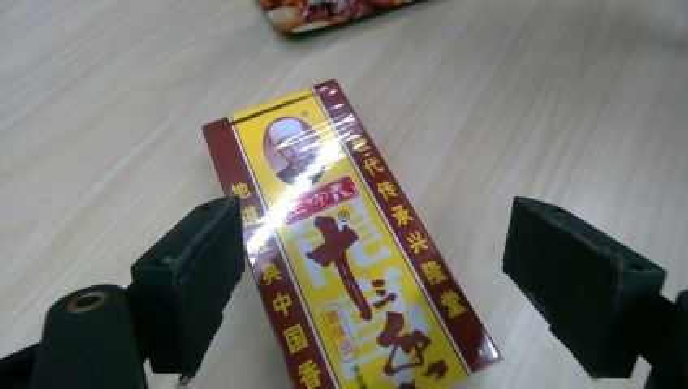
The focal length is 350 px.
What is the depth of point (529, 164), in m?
0.16
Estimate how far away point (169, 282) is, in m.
0.06
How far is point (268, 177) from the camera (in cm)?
12.7
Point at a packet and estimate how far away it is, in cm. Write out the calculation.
Location: (378, 328)
Edge pixels: (256, 281), (419, 221)
Span in the image = √((419 - 256)² + (281 - 221)²) = 174 px
Physical span ≈ 5.7 cm
Distance = focal length · physical span / span in the image = 350 · 5.7 / 174 = 11.5 cm
